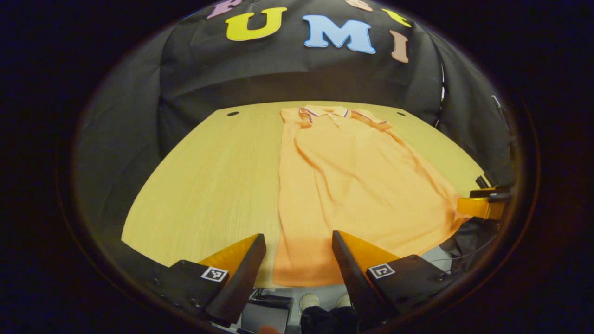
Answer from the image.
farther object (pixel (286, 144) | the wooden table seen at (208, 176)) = pixel (286, 144)
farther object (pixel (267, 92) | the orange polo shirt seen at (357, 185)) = pixel (267, 92)
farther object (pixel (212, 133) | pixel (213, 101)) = pixel (213, 101)
